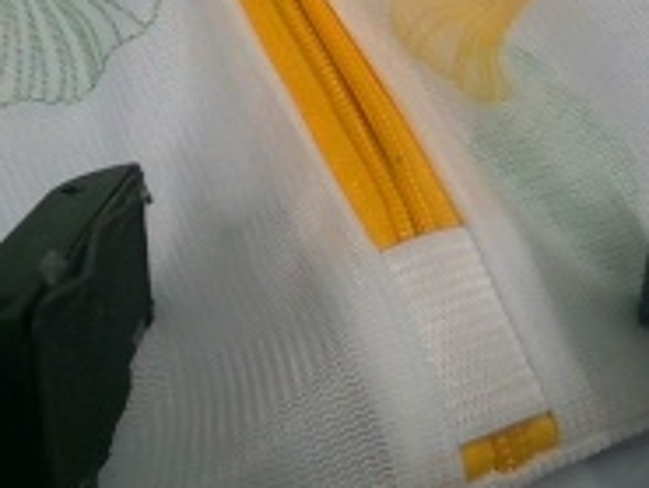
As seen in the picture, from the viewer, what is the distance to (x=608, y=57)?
10.0 cm

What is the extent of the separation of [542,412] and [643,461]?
0.016 meters

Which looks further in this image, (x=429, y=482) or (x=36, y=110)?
(x=36, y=110)

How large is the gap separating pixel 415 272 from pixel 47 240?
38mm

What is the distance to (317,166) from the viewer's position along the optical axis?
9.1 cm

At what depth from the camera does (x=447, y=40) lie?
3.95 inches

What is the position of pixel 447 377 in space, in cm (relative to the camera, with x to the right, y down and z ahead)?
(1.3, 1.4, 8.1)

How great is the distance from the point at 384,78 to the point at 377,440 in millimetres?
44

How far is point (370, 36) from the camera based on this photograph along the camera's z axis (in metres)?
0.098

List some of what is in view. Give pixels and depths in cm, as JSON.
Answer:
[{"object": "zipper", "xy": [292, 40], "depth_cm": 9.8}]

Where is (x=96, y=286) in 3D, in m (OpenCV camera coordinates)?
(-0.022, 0.004, 0.074)

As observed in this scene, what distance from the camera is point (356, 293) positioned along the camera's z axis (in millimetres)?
84

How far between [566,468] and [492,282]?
0.072ft

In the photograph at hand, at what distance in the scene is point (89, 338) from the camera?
7.3 centimetres

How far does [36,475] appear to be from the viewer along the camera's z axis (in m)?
0.066

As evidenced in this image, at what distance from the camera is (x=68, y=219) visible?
0.077 meters
